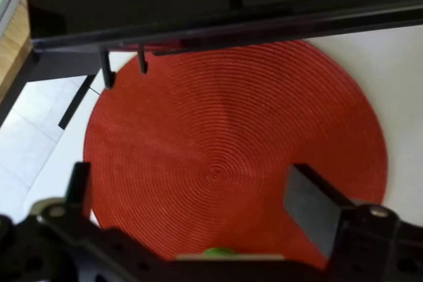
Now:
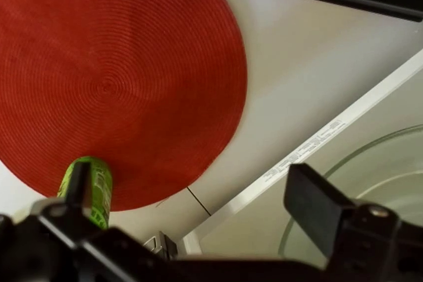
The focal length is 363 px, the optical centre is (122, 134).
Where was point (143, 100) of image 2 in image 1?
[259, 179]
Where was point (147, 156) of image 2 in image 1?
[280, 238]
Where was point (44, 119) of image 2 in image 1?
[162, 217]
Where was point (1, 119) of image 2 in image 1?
[122, 224]
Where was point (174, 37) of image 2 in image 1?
[276, 108]
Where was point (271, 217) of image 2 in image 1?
out of view
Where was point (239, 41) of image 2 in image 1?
[358, 92]
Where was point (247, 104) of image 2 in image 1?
[391, 158]
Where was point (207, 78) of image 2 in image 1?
[328, 141]
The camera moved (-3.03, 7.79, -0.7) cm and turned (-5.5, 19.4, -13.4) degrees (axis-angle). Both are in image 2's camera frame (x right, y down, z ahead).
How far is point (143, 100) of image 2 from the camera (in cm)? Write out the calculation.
Match in image 1: (259, 179)
Lens distortion: small
Corrected for the turn = (259, 179) rotated by (5.5, -19.4, 13.4) degrees = (121, 157)
Parallax in y = 157 − 100 = 57 px
Pixels from centre = 157 − 134 = 23 px
Depth = (focal length × move down − pixels from centre × move ahead) ÷ parallax = (363 × 7.79 − 23 × (-0.7)) ÷ 57 = (2827.77 − (-16.1)) ÷ 57 = 2843.87 ÷ 57 = 49.9 cm
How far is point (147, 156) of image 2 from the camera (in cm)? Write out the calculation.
Match in image 1: (280, 238)
Lens distortion: small
Corrected for the turn = (280, 238) rotated by (5.5, -19.4, 13.4) degrees = (126, 212)
Parallax in y = 212 − 156 = 56 px
Pixels from centre = 212 − 134 = 78 px
Depth = (focal length × move down − pixels from centre × move ahead) ÷ parallax = (363 × 7.79 − 78 × (-0.7)) ÷ 56 = (2827.77 − (-54.6)) ÷ 56 = 2882.37 ÷ 56 = 51.5 cm
